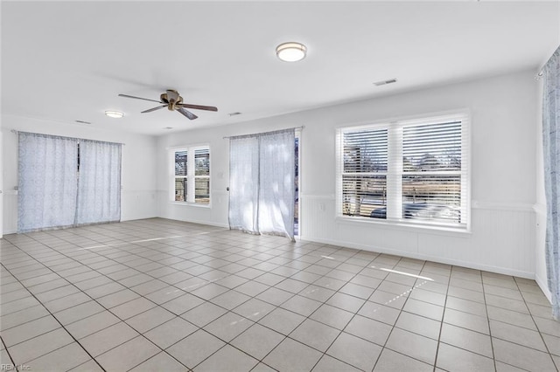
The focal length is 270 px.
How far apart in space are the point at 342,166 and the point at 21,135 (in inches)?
264

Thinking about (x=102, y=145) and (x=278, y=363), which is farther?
(x=102, y=145)

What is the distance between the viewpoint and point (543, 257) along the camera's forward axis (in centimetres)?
292

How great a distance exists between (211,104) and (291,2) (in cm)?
298

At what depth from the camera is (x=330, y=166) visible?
191 inches

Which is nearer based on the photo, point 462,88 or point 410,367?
point 410,367

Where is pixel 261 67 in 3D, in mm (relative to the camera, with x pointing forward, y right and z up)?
(3174, -225, 1419)

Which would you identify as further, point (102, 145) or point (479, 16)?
point (102, 145)

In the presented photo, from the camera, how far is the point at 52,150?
605cm

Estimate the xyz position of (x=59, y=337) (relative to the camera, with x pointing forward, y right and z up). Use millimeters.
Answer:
(2027, -1689, -1160)

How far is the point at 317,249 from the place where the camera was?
4574 mm

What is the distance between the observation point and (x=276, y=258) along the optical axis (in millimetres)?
4074

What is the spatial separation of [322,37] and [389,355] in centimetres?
269

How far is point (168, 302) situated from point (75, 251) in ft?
9.50

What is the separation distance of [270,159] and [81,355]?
4.25 m

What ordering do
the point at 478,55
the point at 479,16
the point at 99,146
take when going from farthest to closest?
the point at 99,146
the point at 478,55
the point at 479,16

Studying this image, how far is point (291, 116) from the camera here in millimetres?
5312

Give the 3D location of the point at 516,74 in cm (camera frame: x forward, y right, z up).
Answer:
(327, 292, 138)

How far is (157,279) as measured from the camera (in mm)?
3184

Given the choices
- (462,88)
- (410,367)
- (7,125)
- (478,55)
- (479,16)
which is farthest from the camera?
(7,125)

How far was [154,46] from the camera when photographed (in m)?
2.65

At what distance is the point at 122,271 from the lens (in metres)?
3.47

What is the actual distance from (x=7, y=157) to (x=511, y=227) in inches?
351
